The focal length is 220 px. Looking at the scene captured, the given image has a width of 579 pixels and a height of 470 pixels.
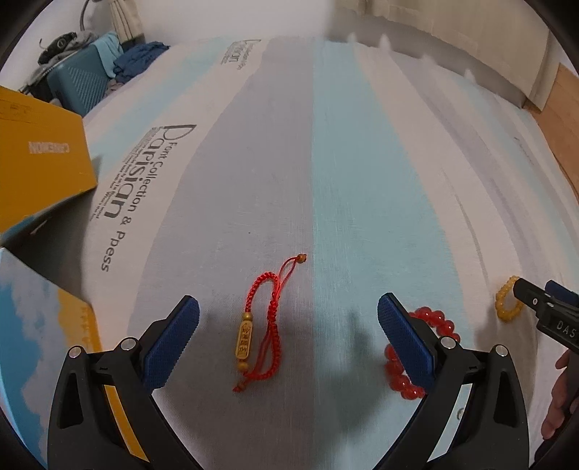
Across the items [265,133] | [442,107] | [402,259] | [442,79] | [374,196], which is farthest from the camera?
[442,79]

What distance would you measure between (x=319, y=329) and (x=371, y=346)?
0.137 feet

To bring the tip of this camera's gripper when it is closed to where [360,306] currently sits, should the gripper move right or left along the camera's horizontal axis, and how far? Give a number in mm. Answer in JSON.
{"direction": "right", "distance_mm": 56}

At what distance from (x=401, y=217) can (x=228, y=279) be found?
0.175 metres

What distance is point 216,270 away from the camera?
0.559 ft

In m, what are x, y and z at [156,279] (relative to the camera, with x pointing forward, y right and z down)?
(0.162, -0.111, 0.035)

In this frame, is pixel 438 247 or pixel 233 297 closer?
pixel 233 297

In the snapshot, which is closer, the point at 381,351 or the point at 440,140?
the point at 381,351

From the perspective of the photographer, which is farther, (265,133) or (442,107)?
(442,107)

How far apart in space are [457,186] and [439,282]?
170 mm

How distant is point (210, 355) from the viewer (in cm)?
13.4

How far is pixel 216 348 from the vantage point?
137mm

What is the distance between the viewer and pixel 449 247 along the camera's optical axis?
0.613 feet

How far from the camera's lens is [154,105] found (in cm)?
36.1

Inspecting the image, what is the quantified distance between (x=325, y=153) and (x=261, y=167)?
0.081 meters

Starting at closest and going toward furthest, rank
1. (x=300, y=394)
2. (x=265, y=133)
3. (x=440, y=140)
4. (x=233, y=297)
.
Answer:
(x=300, y=394) < (x=233, y=297) < (x=265, y=133) < (x=440, y=140)

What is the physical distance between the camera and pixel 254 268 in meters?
0.173

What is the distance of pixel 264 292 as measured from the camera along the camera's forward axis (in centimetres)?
16.2

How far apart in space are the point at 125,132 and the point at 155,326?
16.56 inches

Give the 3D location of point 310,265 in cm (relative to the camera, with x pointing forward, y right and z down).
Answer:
(17.6, 1.8, 2.2)

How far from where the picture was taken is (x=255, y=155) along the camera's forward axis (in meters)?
0.250

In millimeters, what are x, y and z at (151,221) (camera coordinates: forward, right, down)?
(195, -139, -16)

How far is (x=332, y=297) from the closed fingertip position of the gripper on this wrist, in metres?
0.047

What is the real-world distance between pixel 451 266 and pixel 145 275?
0.285 m

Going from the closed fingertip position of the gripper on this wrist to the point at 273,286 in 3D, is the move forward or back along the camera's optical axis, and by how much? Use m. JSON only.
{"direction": "forward", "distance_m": 0.034}

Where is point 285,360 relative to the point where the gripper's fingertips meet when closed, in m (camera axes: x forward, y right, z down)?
(0.005, -0.001, 0.050)

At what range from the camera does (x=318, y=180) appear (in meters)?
0.229
